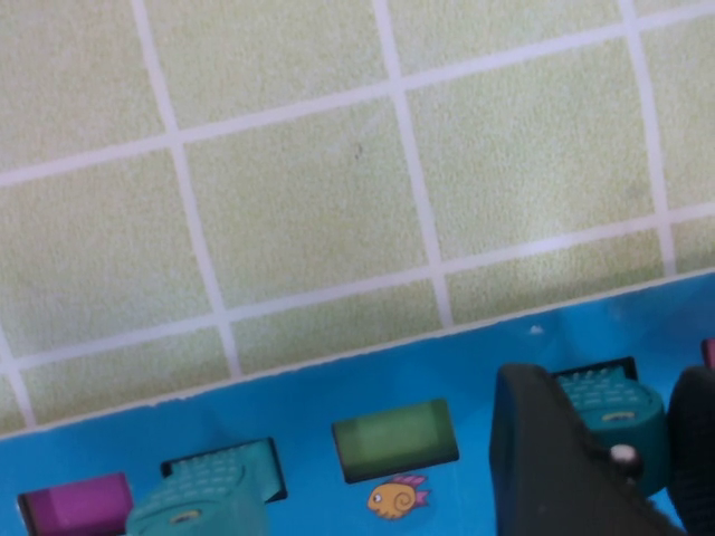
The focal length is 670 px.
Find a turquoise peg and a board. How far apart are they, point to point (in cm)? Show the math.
Turquoise peg: pixel (201, 496), depth ≈ 12.1 cm
Board: pixel (335, 385), depth ≈ 13.9 cm
Gap across the image ≈ 2.9 cm
Depth gap = 13.9 − 12.1 = 1.8 cm
Straight-line distance = √(gap across the image² + depth gap²) = √(2.9² + 1.8²) = 3.4 cm
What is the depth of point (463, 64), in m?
0.136
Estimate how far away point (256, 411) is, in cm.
14.0
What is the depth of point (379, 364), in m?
0.138
